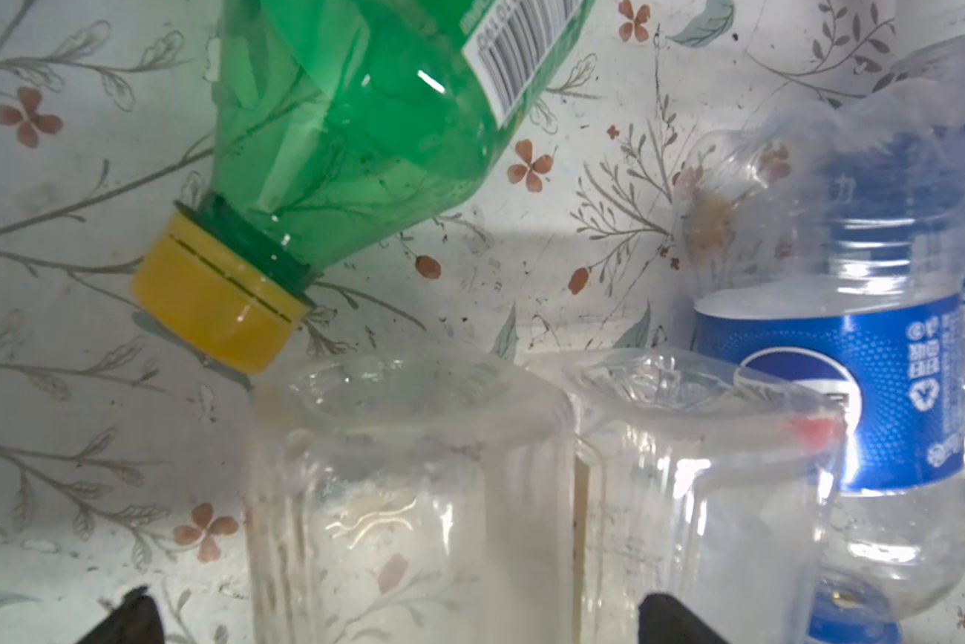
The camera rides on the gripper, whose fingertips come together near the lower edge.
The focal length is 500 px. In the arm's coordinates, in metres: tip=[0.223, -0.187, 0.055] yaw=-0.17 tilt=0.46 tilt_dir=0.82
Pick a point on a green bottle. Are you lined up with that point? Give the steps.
Green bottle: pixel (405, 10)
Going straight down, the gripper lands at: (369, 512)
Offset right in the picture ≈ -0.004 m
Offset up in the picture ≈ 0.099 m
Picture right, in the arm's axes = (cos(yaw), sin(yaw)) = (cos(-0.17), sin(-0.17)) = (0.986, -0.169)
Picture up, in the arm's axes = (-sin(yaw), cos(yaw)) = (0.169, 0.986)
Move = offset right · picture right + offset up · picture up = -0.004 · (0.986, -0.169) + 0.099 · (0.169, 0.986) = (0.013, 0.098) m
Goal = tip + move = (0.223, -0.187) + (0.013, 0.098) = (0.236, -0.089) m
Length of the move = √(0.013² + 0.098²) = 0.099 m
Lined up (within 0.02 m)? 0.099 ≥ 0.02, so no
